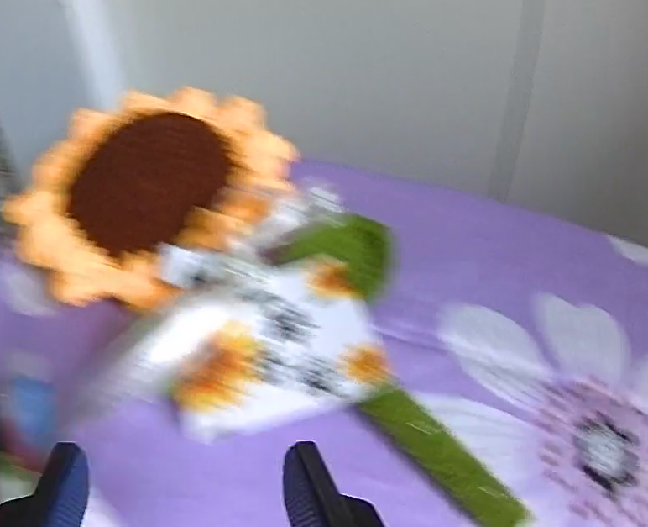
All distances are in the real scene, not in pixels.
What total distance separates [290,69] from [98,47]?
0.264 meters

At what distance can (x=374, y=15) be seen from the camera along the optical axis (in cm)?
54.6

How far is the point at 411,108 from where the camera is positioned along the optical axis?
618 mm

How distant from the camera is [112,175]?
12.55 inches

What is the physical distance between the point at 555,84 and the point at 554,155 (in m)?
0.094

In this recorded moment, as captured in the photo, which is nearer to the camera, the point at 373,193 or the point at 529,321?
the point at 529,321

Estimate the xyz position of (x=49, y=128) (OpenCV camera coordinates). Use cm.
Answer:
(-40.8, -22.0, 69.6)

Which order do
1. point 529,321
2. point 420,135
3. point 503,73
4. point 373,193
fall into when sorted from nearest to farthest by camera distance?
point 529,321, point 373,193, point 503,73, point 420,135

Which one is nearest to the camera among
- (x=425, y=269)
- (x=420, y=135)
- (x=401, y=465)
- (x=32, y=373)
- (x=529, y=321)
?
(x=401, y=465)

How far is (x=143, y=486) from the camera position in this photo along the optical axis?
24.4 cm

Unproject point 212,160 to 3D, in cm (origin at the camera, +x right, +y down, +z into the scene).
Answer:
(-7.3, -7.0, 34.3)

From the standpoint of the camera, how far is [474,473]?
243 mm

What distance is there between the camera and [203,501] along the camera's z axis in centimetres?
24.2

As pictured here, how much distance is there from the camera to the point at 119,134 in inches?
13.13

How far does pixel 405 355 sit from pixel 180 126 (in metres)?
0.217

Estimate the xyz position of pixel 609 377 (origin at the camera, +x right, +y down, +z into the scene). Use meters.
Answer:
(0.202, 0.069, 0.312)

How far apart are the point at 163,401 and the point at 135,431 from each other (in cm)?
2.5

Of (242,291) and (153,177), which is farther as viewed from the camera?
(153,177)

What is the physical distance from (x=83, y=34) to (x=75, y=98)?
10.4 cm

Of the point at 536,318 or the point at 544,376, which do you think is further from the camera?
the point at 536,318

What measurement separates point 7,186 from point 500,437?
3.452 feet

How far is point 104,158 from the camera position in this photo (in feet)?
1.068

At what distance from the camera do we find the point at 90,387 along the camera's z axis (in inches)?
9.70
